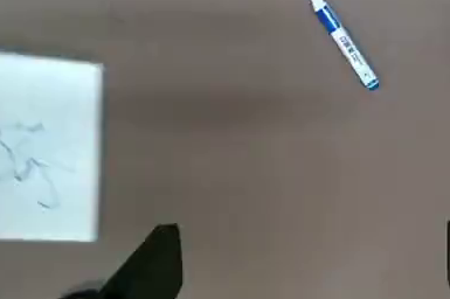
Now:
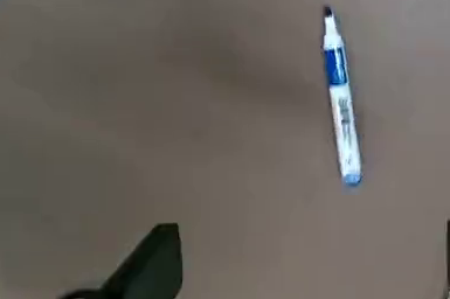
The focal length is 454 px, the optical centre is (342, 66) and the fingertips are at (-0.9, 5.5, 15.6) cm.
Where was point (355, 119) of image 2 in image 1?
[356, 47]
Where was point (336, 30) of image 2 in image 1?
out of view
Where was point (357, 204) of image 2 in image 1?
[384, 100]
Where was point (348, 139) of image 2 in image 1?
[358, 60]
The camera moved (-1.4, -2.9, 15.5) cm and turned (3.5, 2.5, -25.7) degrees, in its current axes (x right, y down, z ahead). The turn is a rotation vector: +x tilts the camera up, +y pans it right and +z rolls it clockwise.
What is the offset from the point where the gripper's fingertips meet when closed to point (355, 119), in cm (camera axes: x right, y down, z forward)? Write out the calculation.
In image 1: (356, 47)
Lens distortion: small
With the camera's turn undone = (356, 47) rotated by (-3.5, -2.5, 25.7) degrees = (338, 77)
Shift in y = 77 - 119 = -42 px
Pixels from centre = 77 - 66 = 11 px
Depth = (focal length * move down - pixels from centre * move ahead) / shift = (454 * (-2.9) - 11 * 15.5) / (-42) = (-1316.6 - 170.5) / (-42) = -1487.1 / (-42) = 35.4 cm
Right of the camera = (x - centre x) * depth / focal length = (355 - 342) * 35.4 / 454 = 1.0 cm
Down from the camera = (y - centre y) * depth / focal length = (119 - 66) * 35.4 / 454 = 4.1 cm
From the fingertips = (right, down, depth) - fingertips = (1.0, 4.1, 35.4) - (-0.9, 5.5, 15.6) = (1.9, -1.4, 19.8) cm
Between the fingers? no
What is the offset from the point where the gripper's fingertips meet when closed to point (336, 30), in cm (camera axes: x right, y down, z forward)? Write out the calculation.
In image 1: out of view, so can't triangulate
Depth ≈ 32.9 cm
Right of the camera = (x - centre x) * depth / focal length = (336 - 342) * 32.9 / 454 = -0.4 cm
Down from the camera = (y - centre y) * depth / focal length = (30 - 66) * 32.9 / 454 = -2.6 cm
From the fingertips = (right, down, depth) - fingertips = (-0.4, -2.6, 32.9) - (-0.9, 5.5, 15.6) = (0.5, -8.1, 17.3) cm
Between the fingers? no
